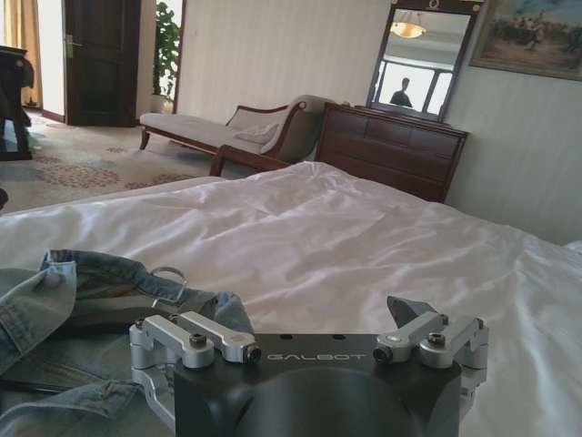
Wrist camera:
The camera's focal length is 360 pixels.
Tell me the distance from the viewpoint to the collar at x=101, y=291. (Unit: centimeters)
47.3

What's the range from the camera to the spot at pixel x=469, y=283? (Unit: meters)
0.720

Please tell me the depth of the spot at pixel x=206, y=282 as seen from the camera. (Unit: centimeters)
56.4

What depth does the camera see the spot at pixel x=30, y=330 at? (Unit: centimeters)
33.2

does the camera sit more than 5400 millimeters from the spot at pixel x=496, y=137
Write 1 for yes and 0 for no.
0

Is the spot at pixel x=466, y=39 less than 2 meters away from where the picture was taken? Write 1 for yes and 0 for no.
0

